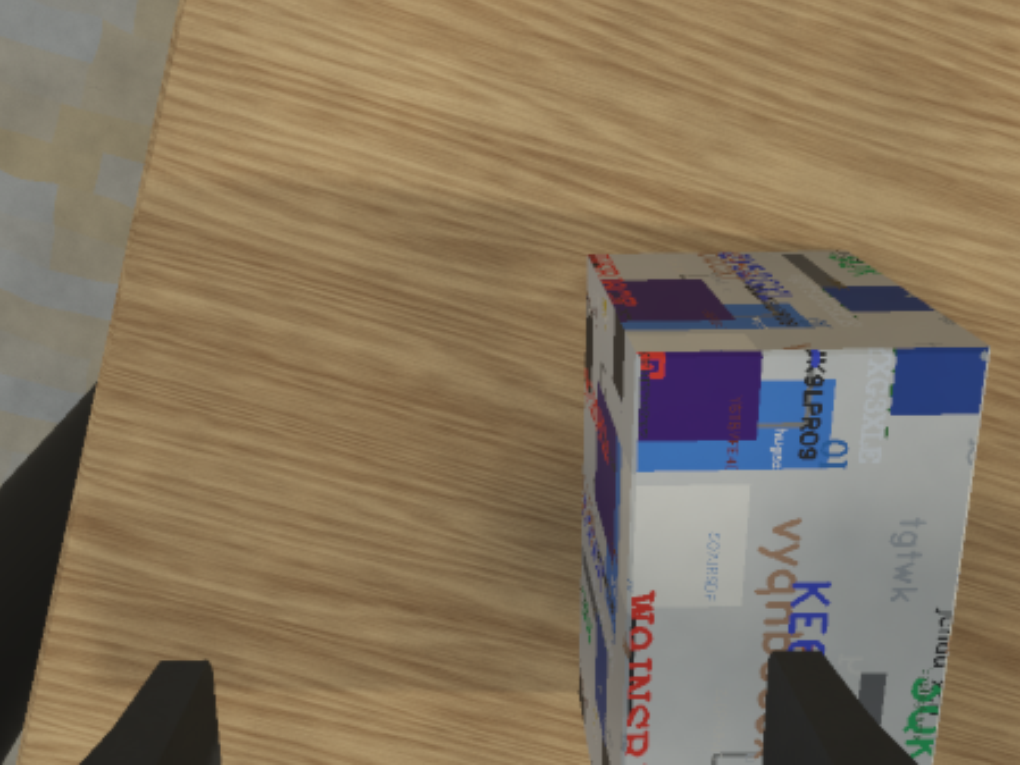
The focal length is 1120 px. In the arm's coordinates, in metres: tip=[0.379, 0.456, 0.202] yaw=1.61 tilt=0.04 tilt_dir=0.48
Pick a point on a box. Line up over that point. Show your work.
Box: pixel (766, 496)
Spot straight below the gripper: (472, 320)
Error right in the image ≈ 0.055 m
Error up in the image ≈ -0.011 m
Image right, in the arm's axes = (cos(yaw), sin(yaw)) = (cos(1.61), sin(1.61)) = (-0.039, 0.999)
Image up, in the arm's axes = (-sin(yaw), cos(yaw)) = (-0.999, -0.039)
Move = error right * image right + error up * image up = 0.055 * (-0.039, 0.999) + (-0.011) * (-0.999, -0.039) = (0.009, 0.055) m
New position = tip + move = (0.379, 0.456) + (0.009, 0.055) = (0.388, 0.511) m
Distance to move = sqrt(0.009^2 + 0.055^2) = 0.056 m
Lined up before the move (within 0.02 m)? 0.056 >= 0.02, so no
